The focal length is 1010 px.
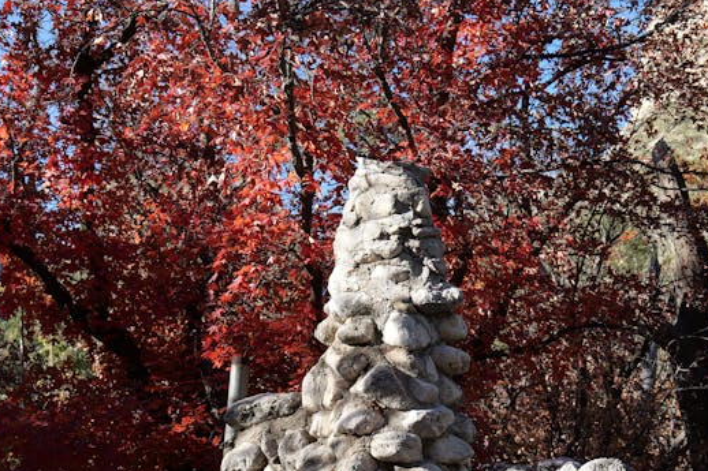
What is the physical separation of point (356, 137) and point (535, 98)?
4.62ft

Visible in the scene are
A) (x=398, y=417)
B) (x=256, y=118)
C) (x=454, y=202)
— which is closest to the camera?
(x=398, y=417)

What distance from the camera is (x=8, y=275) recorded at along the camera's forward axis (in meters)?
6.89

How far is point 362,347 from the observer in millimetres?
4934

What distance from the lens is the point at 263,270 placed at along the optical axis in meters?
5.91

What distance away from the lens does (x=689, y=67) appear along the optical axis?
27.4 feet

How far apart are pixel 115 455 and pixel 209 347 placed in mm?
866

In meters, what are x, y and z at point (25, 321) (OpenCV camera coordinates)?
(-2.27, 0.60, 7.08)

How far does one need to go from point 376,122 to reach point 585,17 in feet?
6.71

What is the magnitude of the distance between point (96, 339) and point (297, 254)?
193 centimetres

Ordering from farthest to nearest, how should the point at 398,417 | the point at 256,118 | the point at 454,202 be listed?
1. the point at 454,202
2. the point at 256,118
3. the point at 398,417

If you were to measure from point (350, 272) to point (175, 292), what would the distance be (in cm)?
192

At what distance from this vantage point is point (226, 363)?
22.1ft

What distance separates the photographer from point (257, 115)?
5893mm

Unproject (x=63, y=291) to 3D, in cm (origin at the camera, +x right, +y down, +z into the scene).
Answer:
(-194, 38, 684)

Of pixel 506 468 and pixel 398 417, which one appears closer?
pixel 398 417

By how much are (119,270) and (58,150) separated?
0.88 metres

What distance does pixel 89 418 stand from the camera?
6.23m

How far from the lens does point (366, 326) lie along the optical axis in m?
4.90

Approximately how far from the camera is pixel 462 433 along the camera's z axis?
4.85m

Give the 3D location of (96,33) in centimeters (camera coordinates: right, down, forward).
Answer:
(-178, -140, 711)

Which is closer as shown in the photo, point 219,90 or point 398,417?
point 398,417

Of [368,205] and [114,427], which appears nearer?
[368,205]
